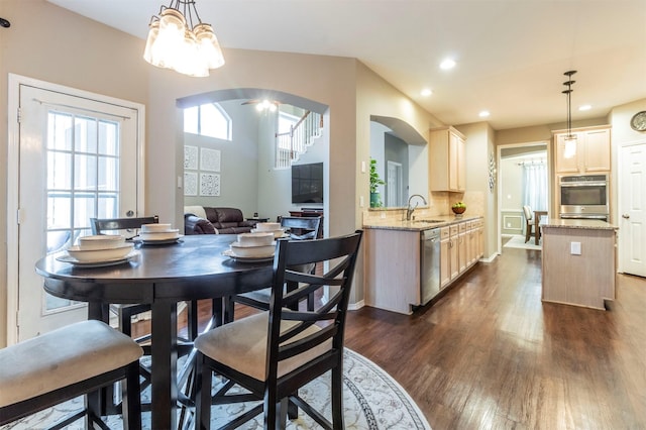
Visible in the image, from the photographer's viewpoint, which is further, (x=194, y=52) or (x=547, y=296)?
(x=547, y=296)

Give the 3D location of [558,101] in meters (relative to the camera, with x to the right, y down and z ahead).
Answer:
(3.56, -1.72, 4.59)

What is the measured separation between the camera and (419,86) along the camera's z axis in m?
3.98

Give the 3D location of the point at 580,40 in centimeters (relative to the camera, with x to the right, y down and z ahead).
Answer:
(243, -164, 286)

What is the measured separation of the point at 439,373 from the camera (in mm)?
1979

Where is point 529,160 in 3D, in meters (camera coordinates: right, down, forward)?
(6.46, -1.69, 9.50)

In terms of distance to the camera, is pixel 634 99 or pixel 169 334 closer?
pixel 169 334

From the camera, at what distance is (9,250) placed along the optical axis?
2.18 meters

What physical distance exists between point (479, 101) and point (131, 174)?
4708mm

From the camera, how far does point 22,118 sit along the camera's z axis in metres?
2.22

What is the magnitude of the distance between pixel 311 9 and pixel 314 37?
0.41 metres

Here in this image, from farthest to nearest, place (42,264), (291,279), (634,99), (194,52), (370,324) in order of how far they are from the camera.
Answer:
(634,99) → (370,324) → (194,52) → (42,264) → (291,279)

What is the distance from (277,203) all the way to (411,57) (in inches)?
265

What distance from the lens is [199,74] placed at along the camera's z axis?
1.69m

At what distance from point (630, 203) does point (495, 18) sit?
413 centimetres

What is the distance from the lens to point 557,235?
11.0 feet

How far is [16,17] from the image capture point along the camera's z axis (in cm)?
217

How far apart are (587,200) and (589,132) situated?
1148 mm

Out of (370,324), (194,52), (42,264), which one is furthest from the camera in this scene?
(370,324)

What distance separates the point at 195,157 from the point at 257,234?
7598 mm

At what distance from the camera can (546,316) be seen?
2971 millimetres

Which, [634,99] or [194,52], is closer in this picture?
[194,52]

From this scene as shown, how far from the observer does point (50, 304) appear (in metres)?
2.37
